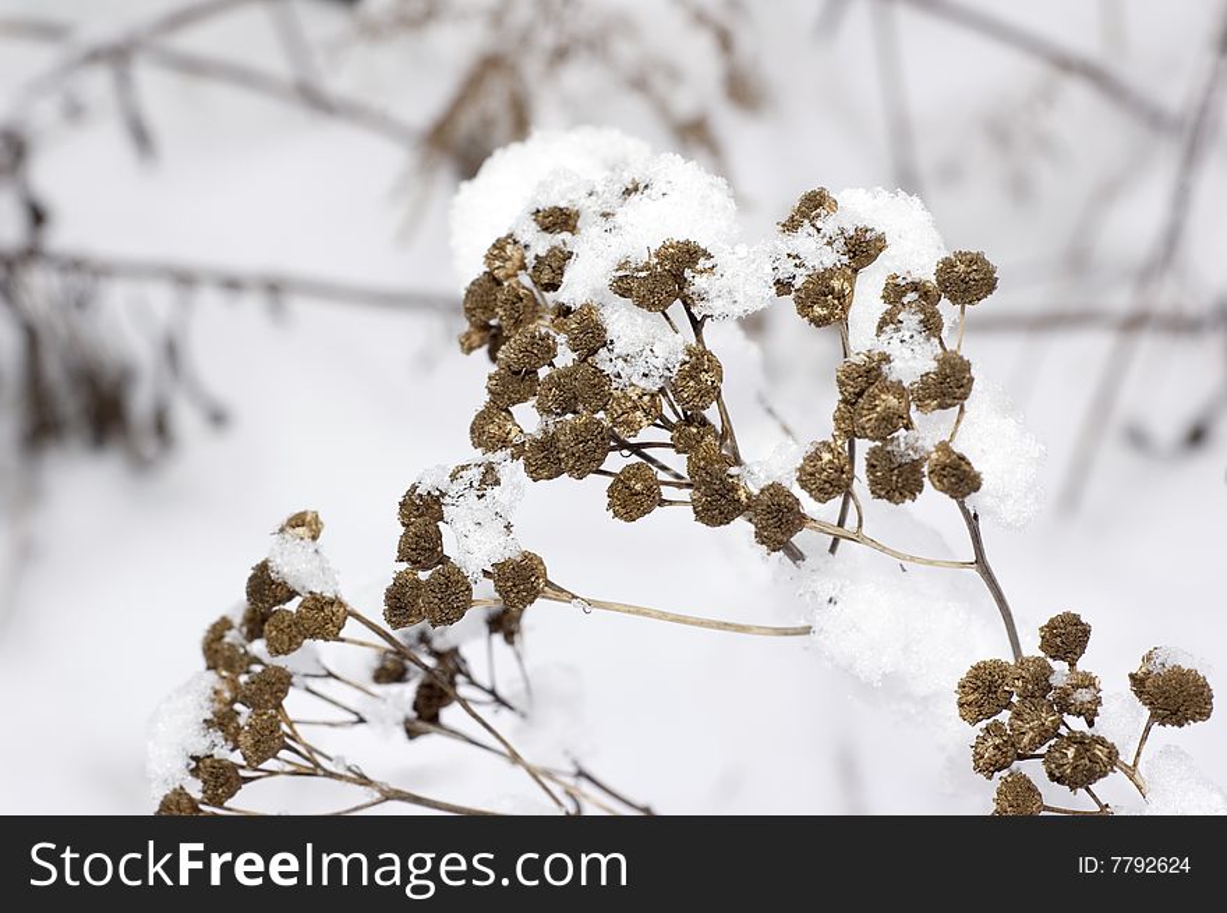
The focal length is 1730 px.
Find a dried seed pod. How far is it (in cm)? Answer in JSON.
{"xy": [1171, 692], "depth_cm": 21.4}
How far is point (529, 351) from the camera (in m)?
0.23
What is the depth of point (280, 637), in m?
0.23
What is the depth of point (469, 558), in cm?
22.5
